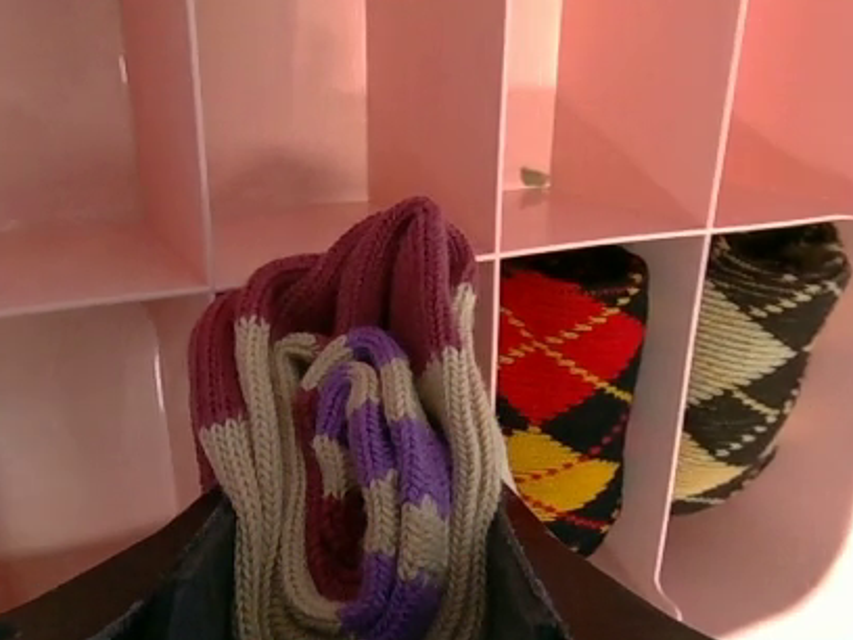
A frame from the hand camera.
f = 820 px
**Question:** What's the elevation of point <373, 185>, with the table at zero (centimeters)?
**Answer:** 0.0

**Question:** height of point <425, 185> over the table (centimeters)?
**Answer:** 3.3

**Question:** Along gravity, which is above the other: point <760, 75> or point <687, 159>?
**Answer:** point <687, 159>

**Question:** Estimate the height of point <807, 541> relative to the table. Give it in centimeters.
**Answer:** 7.4

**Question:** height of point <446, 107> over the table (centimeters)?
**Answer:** 4.2

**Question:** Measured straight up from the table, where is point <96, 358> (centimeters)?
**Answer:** 0.0

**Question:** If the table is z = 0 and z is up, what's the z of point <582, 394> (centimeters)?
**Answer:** 6.4

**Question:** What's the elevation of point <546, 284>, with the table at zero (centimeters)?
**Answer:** 5.9

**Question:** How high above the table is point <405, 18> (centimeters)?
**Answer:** 2.0

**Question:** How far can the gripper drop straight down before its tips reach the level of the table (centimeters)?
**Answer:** 8.9

